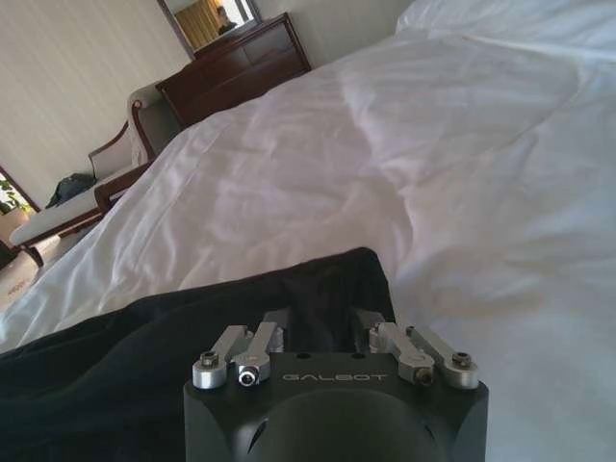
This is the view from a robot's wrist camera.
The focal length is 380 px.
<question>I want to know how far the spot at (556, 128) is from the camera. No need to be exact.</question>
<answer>36 cm, roughly.</answer>
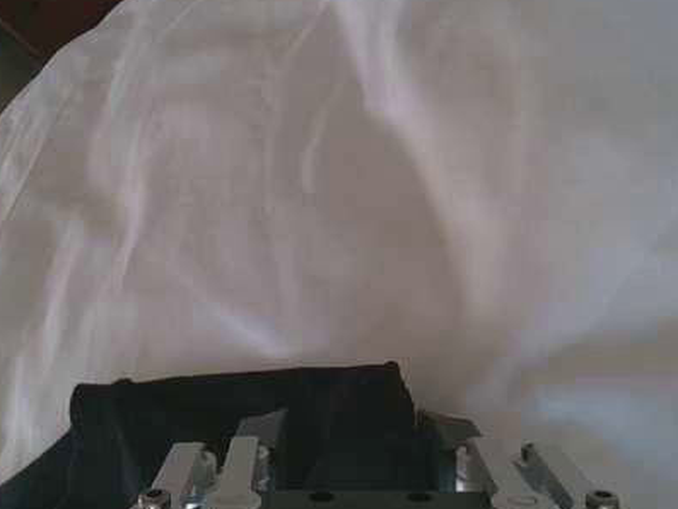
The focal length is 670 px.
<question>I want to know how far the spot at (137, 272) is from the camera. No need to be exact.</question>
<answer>38 cm, roughly.</answer>
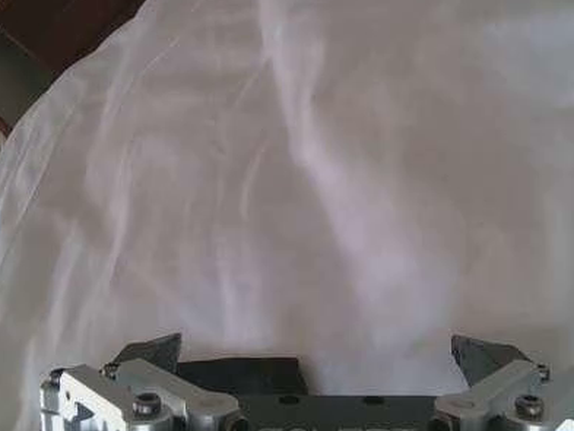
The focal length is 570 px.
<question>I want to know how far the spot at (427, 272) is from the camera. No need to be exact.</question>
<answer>24 cm, roughly.</answer>
